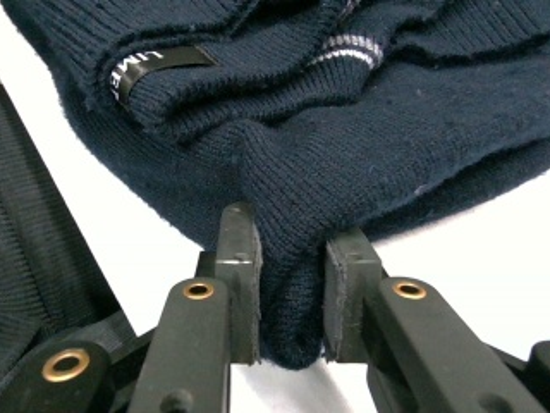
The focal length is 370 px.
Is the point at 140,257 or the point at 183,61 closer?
the point at 183,61

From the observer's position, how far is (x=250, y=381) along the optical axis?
115mm

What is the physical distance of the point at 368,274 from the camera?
0.075 m

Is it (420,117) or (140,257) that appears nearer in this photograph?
(420,117)

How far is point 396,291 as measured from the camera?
0.227 ft

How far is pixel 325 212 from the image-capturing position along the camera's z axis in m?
0.080

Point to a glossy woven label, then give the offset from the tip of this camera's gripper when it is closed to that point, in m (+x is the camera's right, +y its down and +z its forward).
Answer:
[153,69], offset (-0.031, -0.040, -0.022)

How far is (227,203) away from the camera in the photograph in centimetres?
10.4

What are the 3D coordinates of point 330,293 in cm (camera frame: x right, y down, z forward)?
(1.2, 1.8, 8.0)

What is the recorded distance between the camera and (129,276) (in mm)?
135

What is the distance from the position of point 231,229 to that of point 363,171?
0.108 ft

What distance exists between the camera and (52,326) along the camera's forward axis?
0.200m

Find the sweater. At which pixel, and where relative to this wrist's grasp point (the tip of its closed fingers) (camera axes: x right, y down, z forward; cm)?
(366, 129), offset (2.2, -2.6, -1.4)

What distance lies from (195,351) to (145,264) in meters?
0.090

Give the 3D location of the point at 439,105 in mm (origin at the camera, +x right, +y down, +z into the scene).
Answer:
(50, -31, 118)

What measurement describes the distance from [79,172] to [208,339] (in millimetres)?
121

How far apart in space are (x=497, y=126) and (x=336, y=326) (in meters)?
0.076

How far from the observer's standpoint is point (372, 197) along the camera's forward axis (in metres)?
0.085

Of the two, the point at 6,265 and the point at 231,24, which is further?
the point at 6,265
